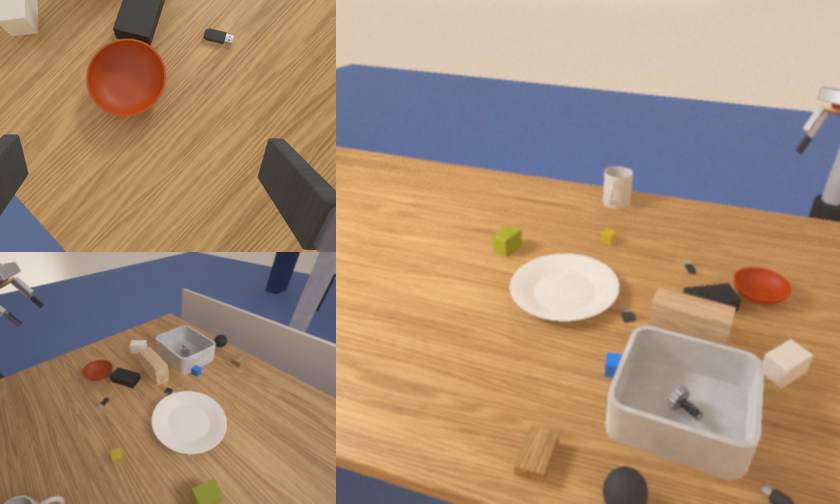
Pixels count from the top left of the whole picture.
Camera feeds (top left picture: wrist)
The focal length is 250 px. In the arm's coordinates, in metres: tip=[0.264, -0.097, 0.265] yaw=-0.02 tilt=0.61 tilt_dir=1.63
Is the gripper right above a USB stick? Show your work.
USB stick: at (218, 36)
Where the gripper would land if it went straight down: (154, 161)
Error right in the picture ≈ 0.096 m
Error up in the picture ≈ 0.188 m
Picture right, in the arm's axes = (cos(yaw), sin(yaw)) = (cos(-0.02), sin(-0.02)) = (1.000, -0.020)
Picture up, in the arm's axes = (-sin(yaw), cos(yaw)) = (0.020, 1.000)
Move = error right × picture right + error up × picture up = 0.096 × (1.000, -0.020) + 0.188 × (0.020, 1.000) = (0.100, 0.186) m
New position = tip + move = (0.264, -0.097) + (0.100, 0.186) = (0.364, 0.089) m
Distance to move = √(0.100² + 0.186²) = 0.211 m
Lined up (within 0.02 m)? 0.211 ≥ 0.02, so no
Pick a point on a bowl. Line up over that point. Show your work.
Bowl: at (126, 77)
Where the gripper would land if it went straight down: (154, 161)
Error right in the picture ≈ -0.043 m
Error up in the picture ≈ 0.127 m
Picture right, in the arm's axes = (cos(yaw), sin(yaw)) = (cos(-0.02), sin(-0.02)) = (1.000, -0.020)
Picture up, in the arm's axes = (-sin(yaw), cos(yaw)) = (0.020, 1.000)
Move = error right × picture right + error up × picture up = -0.043 × (1.000, -0.020) + 0.127 × (0.020, 1.000) = (-0.040, 0.128) m
New position = tip + move = (0.264, -0.097) + (-0.040, 0.128) = (0.224, 0.031) m
Distance to move = √((-0.040)² + 0.128²) = 0.134 m
Lined up before moving (within 0.02 m)? 0.134 ≥ 0.02, so no
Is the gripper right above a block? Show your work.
Block: at (16, 7)
Where the gripper would land if it went straight down: (154, 161)
Error right in the picture ≈ -0.199 m
Error up in the picture ≈ 0.221 m
Picture right, in the arm's axes = (cos(yaw), sin(yaw)) = (cos(-0.02), sin(-0.02)) = (1.000, -0.020)
Picture up, in the arm's axes = (-sin(yaw), cos(yaw)) = (0.020, 1.000)
Move = error right × picture right + error up × picture up = -0.199 × (1.000, -0.020) + 0.221 × (0.020, 1.000) = (-0.195, 0.225) m
New position = tip + move = (0.264, -0.097) + (-0.195, 0.225) = (0.069, 0.128) m
Distance to move = √((-0.195)² + 0.225²) = 0.298 m
Lined up (within 0.02 m)? 0.298 ≥ 0.02, so no
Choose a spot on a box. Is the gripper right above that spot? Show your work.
Box: at (141, 7)
Where the gripper would land if it went straight down: (154, 161)
Error right in the picture ≈ -0.018 m
Error up in the picture ≈ 0.225 m
Picture right, in the arm's axes = (cos(yaw), sin(yaw)) = (cos(-0.02), sin(-0.02)) = (1.000, -0.020)
Picture up, in the arm's axes = (-sin(yaw), cos(yaw)) = (0.020, 1.000)
Move = error right × picture right + error up × picture up = -0.018 × (1.000, -0.020) + 0.225 × (0.020, 1.000) = (-0.013, 0.225) m
New position = tip + move = (0.264, -0.097) + (-0.013, 0.225) = (0.251, 0.128) m
Distance to move = √((-0.013)² + 0.225²) = 0.225 m
Lined up (within 0.02 m)? 0.225 ≥ 0.02, so no
